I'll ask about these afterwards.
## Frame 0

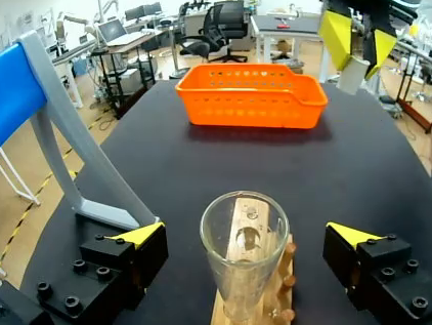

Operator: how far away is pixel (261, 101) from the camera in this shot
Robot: ~14.9 in.
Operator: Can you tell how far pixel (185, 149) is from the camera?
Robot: ~15.8 in.
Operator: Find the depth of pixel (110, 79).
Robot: ~86.9 in.
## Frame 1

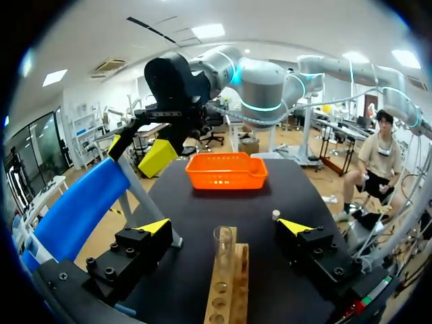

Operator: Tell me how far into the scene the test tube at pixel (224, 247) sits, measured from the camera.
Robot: ~9.5 in.
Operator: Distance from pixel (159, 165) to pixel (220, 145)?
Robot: ~117.1 in.
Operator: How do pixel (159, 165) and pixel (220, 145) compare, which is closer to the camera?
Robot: Pixel (159, 165).
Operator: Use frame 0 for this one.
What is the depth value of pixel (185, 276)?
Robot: ~9.1 in.
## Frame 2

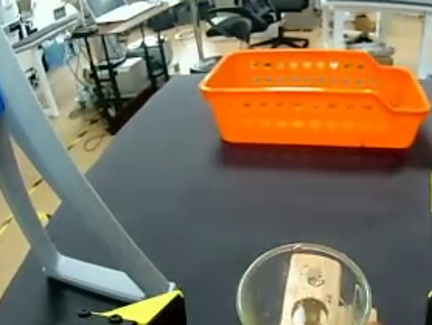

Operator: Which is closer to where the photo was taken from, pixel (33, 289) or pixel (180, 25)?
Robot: Pixel (33, 289).
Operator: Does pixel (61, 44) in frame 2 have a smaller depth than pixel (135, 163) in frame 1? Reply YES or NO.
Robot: NO.
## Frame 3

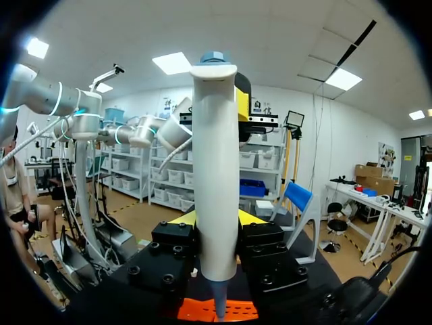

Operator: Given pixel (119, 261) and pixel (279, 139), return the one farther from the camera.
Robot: Pixel (279, 139).
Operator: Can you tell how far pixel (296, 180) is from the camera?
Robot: ~98.2 in.
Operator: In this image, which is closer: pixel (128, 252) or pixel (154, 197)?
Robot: Pixel (128, 252).
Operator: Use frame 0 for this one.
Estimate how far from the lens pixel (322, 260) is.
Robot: ~8.7 in.
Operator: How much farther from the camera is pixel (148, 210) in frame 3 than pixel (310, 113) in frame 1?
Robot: 12.6 in.
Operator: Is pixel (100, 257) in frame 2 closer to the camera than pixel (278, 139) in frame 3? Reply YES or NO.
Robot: YES.
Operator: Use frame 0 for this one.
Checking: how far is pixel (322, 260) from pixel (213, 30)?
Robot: ~96.9 in.
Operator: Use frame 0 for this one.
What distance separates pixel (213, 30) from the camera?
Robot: ~82.6 in.
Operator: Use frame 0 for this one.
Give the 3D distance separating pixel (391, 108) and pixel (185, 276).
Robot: ~92.1 in.
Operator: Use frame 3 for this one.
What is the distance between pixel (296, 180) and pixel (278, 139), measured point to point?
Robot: ~41.6 in.
